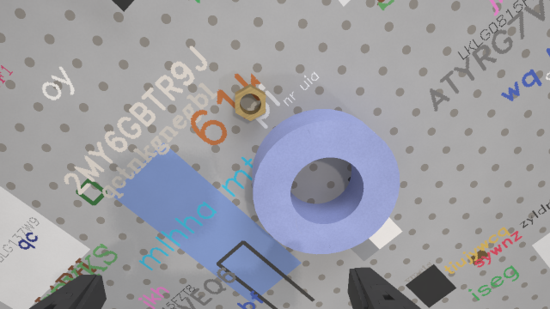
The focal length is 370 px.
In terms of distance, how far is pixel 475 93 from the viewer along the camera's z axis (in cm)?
16.9

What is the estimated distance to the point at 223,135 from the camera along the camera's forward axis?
166 millimetres

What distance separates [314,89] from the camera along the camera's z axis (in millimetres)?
162

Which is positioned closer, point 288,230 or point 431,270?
point 288,230

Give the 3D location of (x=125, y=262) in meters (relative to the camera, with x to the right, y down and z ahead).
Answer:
(-0.075, 0.054, 0.186)

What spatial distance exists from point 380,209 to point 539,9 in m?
0.109

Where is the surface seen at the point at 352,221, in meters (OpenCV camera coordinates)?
(0.035, 0.030, 0.166)

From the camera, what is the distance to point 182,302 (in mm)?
197

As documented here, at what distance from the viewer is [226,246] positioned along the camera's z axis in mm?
187

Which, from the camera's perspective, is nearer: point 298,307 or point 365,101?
point 365,101

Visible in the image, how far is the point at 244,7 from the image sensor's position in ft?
0.486

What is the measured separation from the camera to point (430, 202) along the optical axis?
188mm

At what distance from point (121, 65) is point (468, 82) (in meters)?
0.151

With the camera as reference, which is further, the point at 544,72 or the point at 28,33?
the point at 544,72

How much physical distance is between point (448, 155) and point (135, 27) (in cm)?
15.2

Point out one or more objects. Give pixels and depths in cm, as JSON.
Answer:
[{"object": "nut", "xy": [253, 112], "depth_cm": 15.9}]

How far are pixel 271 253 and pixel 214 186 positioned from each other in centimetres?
4.8

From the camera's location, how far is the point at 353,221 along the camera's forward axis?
0.544ft
